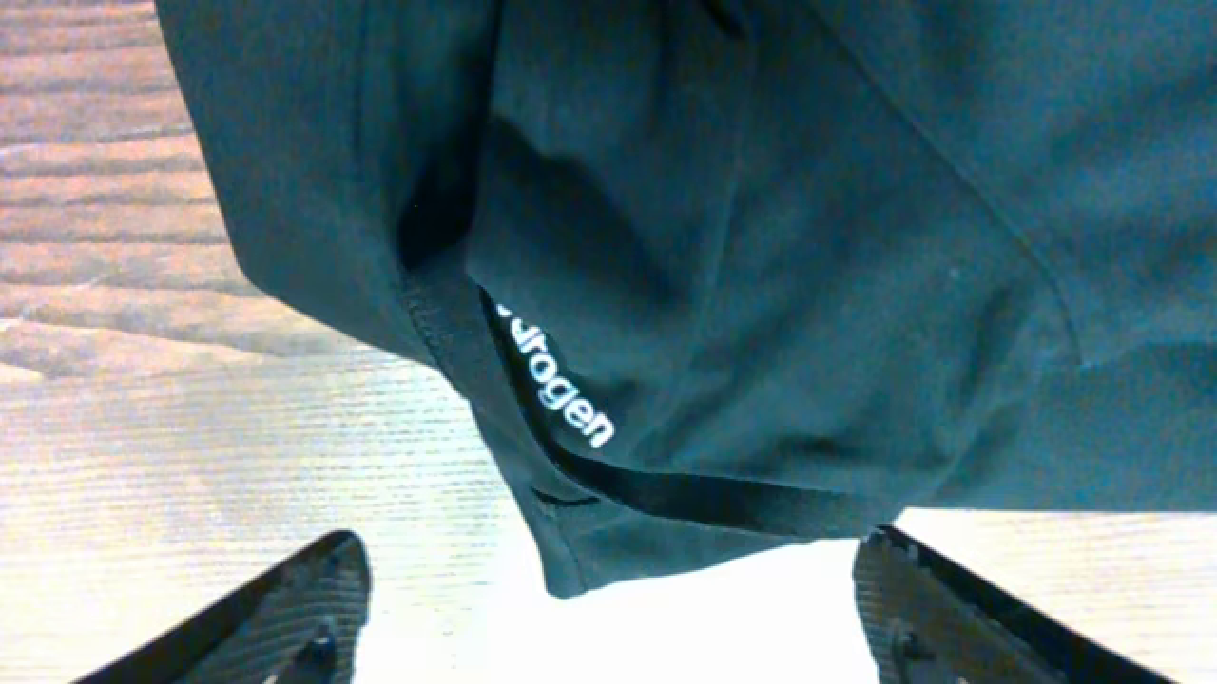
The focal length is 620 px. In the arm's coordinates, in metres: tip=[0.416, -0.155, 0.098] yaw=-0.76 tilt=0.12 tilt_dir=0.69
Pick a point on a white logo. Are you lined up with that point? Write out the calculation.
White logo: at (560, 398)
Where the gripper would land: (607, 392)
Offset right in the picture ≈ -0.011 m
Offset up in the picture ≈ -0.001 m
Picture right, in the arm's axes = (cos(yaw), sin(yaw)) = (cos(-0.76), sin(-0.76)) = (0.725, -0.689)
Picture up, in the arm's axes = (-sin(yaw), cos(yaw)) = (0.689, 0.725)
Move = offset right × picture right + offset up × picture up = -0.011 × (0.725, -0.689) + (-0.001) × (0.689, 0.725) = (-0.009, 0.007) m
New position = tip + move = (0.416, -0.155) + (-0.009, 0.007) = (0.407, -0.148) m
Length of the move = √((-0.009)² + 0.007²) = 0.011 m
Lined up (within 0.02 m)? 0.011 < 0.02, so yes
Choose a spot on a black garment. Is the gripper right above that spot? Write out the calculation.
Black garment: at (750, 230)
Where the gripper would land: (607, 392)
Offset right in the picture ≈ 0.036 m
Offset up in the picture ≈ 0.039 m
Picture right, in the arm's axes = (cos(yaw), sin(yaw)) = (cos(-0.76), sin(-0.76)) = (0.725, -0.689)
Picture up, in the arm's axes = (-sin(yaw), cos(yaw)) = (0.689, 0.725)
Move = offset right × picture right + offset up × picture up = 0.036 × (0.725, -0.689) + 0.039 × (0.689, 0.725) = (0.053, 0.003) m
New position = tip + move = (0.416, -0.155) + (0.053, 0.003) = (0.469, -0.152) m
Length of the move = √(0.053² + 0.003²) = 0.053 m
Lined up (within 0.02 m)? 0.053 ≥ 0.02, so no
